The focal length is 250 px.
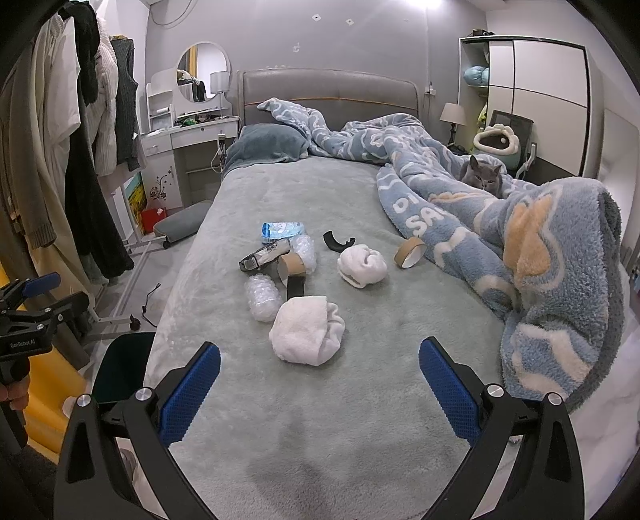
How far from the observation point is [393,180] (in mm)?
565

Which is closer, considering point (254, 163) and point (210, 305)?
point (210, 305)

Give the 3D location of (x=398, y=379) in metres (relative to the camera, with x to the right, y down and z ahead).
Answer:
(0.074, 0.103, 0.205)

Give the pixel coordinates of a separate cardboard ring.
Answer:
(410, 253)

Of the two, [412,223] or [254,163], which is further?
[254,163]

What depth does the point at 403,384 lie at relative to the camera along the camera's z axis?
20.1 cm

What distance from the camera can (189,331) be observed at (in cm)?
25.3

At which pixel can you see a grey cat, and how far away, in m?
(482, 176), 0.545 m

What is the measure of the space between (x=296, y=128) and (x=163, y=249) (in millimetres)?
1033

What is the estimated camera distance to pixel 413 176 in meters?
0.545

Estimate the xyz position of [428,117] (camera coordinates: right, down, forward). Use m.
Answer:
(1.030, -1.442, 1.839)

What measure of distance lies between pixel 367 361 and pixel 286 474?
0.130m

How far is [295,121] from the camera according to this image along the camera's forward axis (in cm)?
118.1

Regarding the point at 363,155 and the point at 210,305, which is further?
the point at 363,155

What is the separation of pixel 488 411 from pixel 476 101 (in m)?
3.044

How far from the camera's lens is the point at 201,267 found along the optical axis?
366 millimetres

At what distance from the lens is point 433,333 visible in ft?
0.820

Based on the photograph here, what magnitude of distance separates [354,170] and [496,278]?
0.724 m

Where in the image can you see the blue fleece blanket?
(540, 256)

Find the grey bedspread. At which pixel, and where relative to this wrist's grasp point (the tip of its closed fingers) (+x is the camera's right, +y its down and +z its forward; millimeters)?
[360,420], offset (33, 88, 44)

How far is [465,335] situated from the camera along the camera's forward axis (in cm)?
24.4
